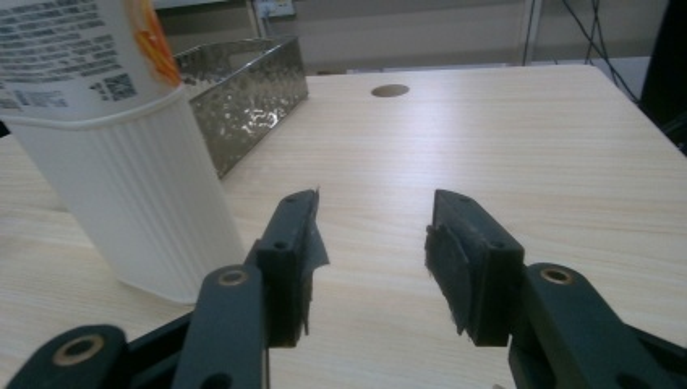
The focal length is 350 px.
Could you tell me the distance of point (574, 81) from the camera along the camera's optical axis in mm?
412

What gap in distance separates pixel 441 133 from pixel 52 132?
0.969ft

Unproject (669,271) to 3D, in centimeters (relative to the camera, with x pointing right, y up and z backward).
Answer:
(17.2, -4.1, -18.4)

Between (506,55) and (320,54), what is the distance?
2.835 feet

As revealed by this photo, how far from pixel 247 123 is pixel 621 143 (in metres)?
0.332

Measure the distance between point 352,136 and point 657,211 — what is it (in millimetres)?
245

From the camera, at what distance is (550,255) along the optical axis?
20.3 centimetres

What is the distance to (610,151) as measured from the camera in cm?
28.3

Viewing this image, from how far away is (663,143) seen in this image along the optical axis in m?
0.282

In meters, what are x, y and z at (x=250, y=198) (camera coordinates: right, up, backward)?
(-0.076, -0.003, -0.289)

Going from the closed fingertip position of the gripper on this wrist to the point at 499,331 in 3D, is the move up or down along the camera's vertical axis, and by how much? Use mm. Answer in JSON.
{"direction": "down", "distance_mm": 23}

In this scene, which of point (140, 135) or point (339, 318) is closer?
point (140, 135)

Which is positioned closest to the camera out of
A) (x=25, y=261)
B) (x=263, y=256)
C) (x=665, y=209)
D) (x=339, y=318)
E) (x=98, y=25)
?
(x=263, y=256)

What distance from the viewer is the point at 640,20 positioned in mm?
1322

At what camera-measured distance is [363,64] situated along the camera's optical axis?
172.9 cm

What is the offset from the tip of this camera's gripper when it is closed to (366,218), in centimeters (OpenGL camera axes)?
(0.8, -1.0, -13.9)

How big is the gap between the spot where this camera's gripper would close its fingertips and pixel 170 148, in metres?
0.101

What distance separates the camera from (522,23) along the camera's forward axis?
1449 mm

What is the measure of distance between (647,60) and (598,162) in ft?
5.090

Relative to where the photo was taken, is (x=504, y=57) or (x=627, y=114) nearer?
(x=627, y=114)

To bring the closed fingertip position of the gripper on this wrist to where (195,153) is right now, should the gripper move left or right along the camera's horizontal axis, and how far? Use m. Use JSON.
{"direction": "left", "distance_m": 0.080}

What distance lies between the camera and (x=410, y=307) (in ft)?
0.609

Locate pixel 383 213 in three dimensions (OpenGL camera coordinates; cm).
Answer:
(2.9, -1.3, -25.3)

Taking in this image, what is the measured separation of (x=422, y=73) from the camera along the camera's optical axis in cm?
50.4

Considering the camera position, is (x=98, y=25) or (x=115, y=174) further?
(x=115, y=174)

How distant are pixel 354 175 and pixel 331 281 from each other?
0.116 metres

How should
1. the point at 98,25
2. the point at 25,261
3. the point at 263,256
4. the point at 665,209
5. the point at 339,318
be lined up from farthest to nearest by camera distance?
the point at 25,261
the point at 665,209
the point at 339,318
the point at 98,25
the point at 263,256
